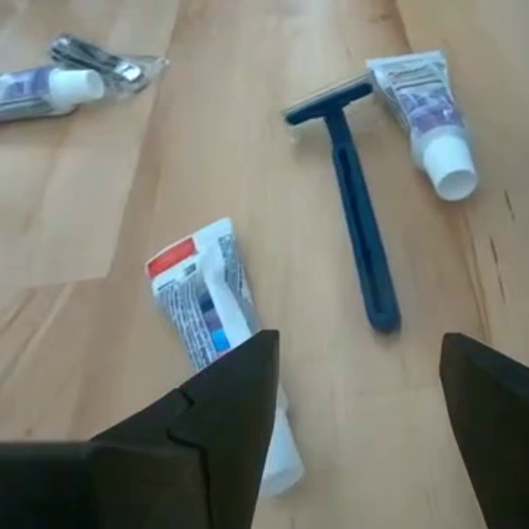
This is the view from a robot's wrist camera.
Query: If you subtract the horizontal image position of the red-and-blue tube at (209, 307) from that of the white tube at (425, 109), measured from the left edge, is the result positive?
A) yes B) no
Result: A) yes
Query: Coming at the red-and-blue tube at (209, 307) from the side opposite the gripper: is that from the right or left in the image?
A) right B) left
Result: B) left
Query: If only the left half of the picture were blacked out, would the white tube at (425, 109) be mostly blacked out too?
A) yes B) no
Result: B) no
